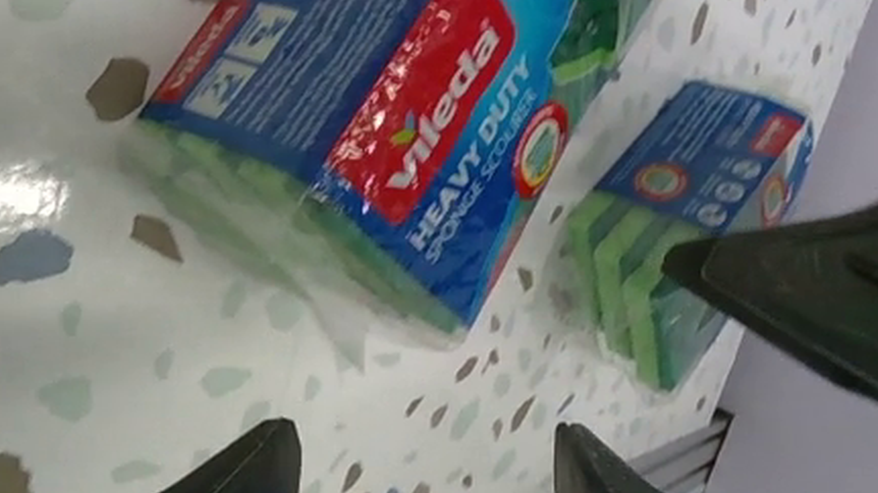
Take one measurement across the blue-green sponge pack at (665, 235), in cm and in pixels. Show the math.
Real size ≈ 14.0 cm
Edge pixels: (606, 342), (747, 91)
Size in the image = √((747 - 606)² + (342 - 91)²) = 288 px
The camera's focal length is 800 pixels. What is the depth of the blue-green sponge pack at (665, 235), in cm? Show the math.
Depth = focal length × real size / size in the image = 800 × 14.0 / 288 = 38.9 cm
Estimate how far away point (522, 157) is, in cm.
19.2
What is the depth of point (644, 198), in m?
0.352
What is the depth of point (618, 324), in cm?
35.2
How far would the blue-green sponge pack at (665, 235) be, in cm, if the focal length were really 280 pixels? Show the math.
Depth = focal length × real size / size in the image = 280 × 14.0 / 288 = 13.6 cm
